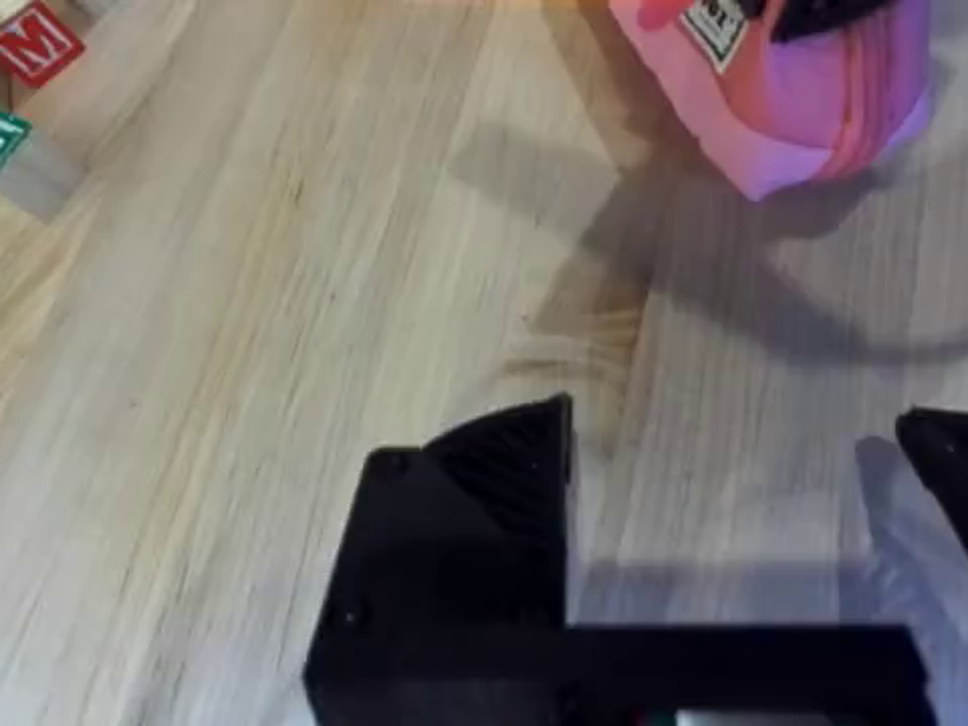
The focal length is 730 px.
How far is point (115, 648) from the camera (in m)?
0.246
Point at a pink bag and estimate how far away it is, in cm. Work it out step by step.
Location: (797, 103)
Endpoints: (670, 99), (926, 99)
Size in pixels = 926 - 670 = 256 px
True size ≈ 7.7 cm
Depth = focal length * true size / size in pixels = 730 * 7.7 / 256 = 22.0 cm
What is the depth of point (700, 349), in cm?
26.0
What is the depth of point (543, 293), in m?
0.272
